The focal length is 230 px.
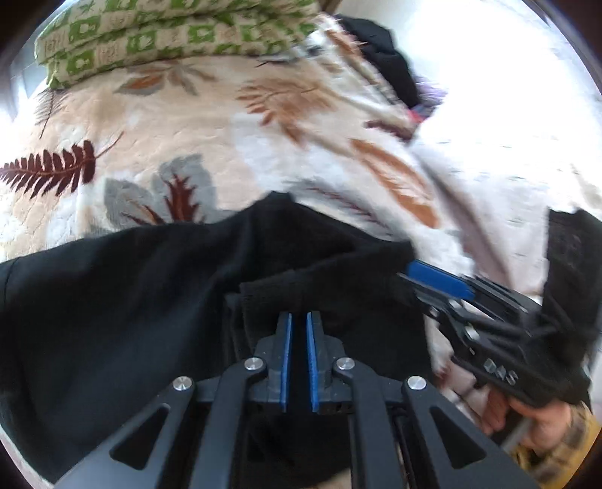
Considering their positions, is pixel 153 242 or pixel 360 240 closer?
pixel 153 242

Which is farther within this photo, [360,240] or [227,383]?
[360,240]

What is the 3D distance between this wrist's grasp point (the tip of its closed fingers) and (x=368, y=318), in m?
0.055

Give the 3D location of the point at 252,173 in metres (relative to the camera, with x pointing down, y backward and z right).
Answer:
(-0.073, -0.187, -0.039)

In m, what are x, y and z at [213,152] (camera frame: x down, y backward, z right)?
(-0.094, -0.179, -0.074)

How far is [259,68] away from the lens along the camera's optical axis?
0.865 feet

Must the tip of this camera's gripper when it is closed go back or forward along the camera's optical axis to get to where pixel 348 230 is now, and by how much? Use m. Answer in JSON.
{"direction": "forward", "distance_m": 0.057}

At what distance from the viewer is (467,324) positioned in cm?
9.7

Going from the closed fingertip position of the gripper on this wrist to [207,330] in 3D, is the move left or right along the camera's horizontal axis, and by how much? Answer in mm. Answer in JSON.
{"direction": "left", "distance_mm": 46}

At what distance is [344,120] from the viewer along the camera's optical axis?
0.911 ft

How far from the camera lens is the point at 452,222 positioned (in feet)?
0.985

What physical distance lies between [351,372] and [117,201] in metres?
0.185

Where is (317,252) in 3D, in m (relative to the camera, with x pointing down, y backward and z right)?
(-0.003, -0.154, 0.013)

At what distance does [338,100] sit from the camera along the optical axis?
0.295 m

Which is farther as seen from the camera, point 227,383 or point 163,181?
point 163,181

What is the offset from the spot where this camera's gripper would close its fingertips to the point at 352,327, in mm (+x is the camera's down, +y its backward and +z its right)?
(11, -14, 37)

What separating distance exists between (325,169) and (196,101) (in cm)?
16.3

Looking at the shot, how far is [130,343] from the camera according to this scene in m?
0.094

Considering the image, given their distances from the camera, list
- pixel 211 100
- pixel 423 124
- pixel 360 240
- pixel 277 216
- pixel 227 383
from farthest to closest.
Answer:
pixel 423 124
pixel 211 100
pixel 360 240
pixel 277 216
pixel 227 383

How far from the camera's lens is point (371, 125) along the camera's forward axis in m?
0.306

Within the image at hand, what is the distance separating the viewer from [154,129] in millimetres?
163

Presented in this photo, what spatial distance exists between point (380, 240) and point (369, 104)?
0.268 m

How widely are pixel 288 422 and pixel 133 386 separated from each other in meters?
0.085

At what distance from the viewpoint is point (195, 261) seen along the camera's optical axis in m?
0.124

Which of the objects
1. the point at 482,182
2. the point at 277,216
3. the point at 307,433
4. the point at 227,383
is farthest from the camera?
the point at 482,182

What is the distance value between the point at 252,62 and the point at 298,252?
1.119ft

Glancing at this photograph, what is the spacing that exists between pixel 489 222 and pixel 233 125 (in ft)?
1.116
